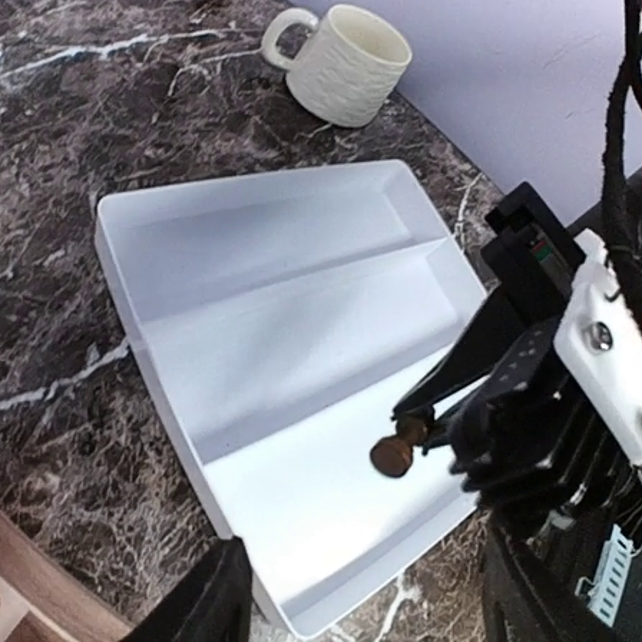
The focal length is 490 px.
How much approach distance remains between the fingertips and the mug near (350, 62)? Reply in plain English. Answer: Measured along the approach axis, the fingertips are short of the mug near (350, 62) by 38.6 cm.
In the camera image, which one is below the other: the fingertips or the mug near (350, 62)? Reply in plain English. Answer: The fingertips appear below the mug near (350, 62) in the camera image.
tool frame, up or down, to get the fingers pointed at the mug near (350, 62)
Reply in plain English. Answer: In the end effector's frame, pointing straight at the mug near (350, 62) requires the gripper to move up.
